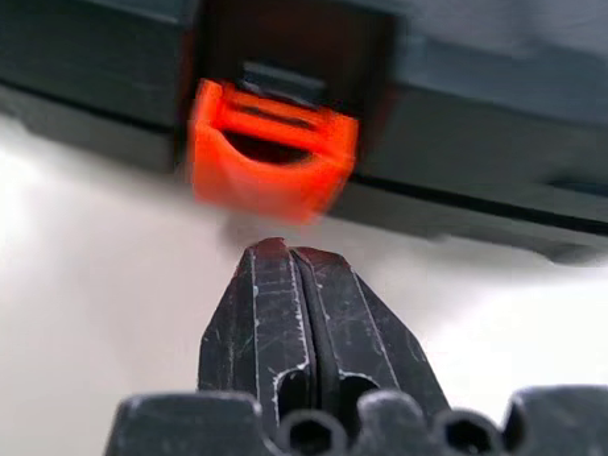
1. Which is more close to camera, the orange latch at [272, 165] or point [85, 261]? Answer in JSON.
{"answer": "orange latch at [272, 165]"}
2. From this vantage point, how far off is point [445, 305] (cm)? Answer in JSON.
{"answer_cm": 13.9}
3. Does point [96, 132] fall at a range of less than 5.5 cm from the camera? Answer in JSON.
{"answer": false}
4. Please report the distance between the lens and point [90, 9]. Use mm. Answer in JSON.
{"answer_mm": 84}
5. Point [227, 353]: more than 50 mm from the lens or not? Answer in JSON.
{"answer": true}
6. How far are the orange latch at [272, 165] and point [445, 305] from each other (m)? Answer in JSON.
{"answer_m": 0.069}
